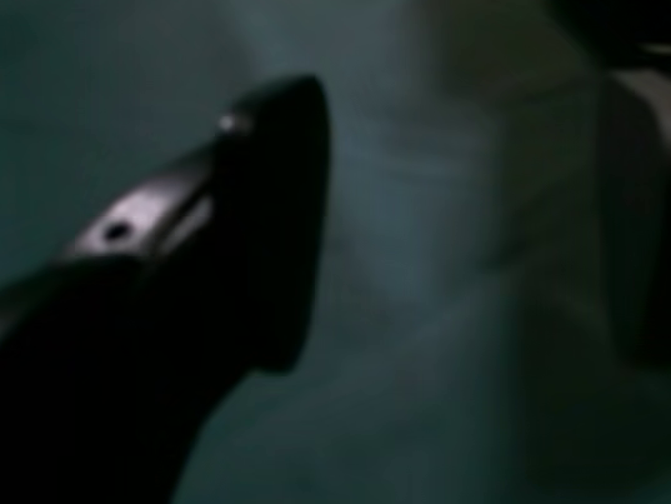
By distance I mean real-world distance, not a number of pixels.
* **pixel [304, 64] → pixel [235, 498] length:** 18.2 centimetres
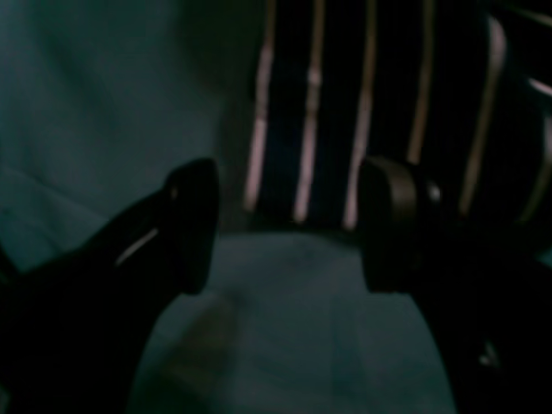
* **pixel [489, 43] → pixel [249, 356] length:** 21.5 centimetres
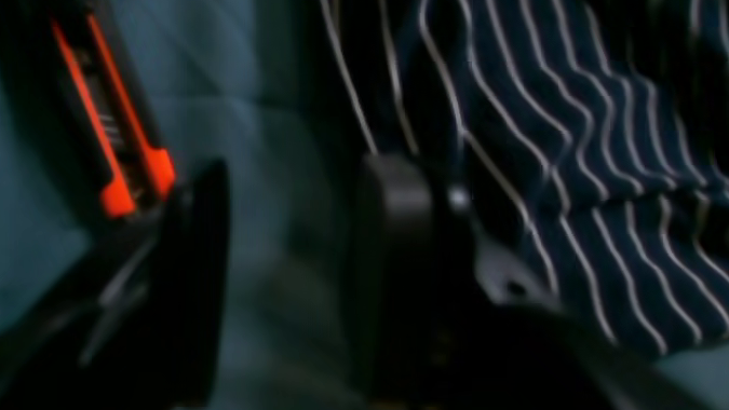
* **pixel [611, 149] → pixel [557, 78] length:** 5.4 centimetres
